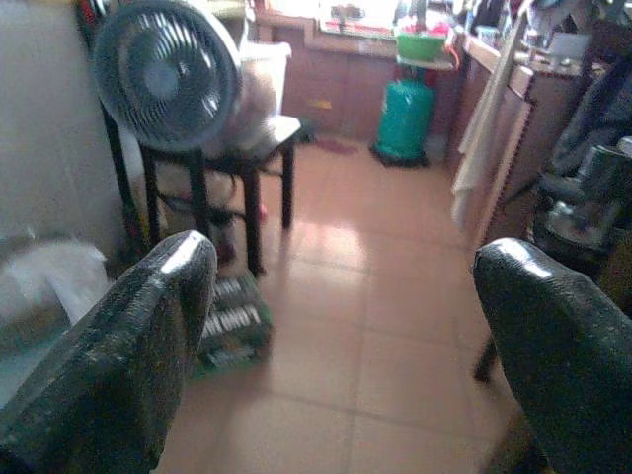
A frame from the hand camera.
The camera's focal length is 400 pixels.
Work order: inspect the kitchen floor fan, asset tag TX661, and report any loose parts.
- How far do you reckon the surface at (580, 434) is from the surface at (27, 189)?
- 1.100 m
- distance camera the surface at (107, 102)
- 0.698 m
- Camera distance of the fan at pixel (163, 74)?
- 0.695 m
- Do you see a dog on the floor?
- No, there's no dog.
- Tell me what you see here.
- I see a room with a tiled floor, a round fan by a dark piece of furniture on the left, a green cylinder at the back, a counter on the right, and my gripper's dark fingers in front.
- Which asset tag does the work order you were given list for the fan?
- TX661
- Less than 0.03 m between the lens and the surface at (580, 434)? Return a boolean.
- false
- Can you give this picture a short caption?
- A cluttered kitchen with a tiled floor, seen between two dark gripper fingers.
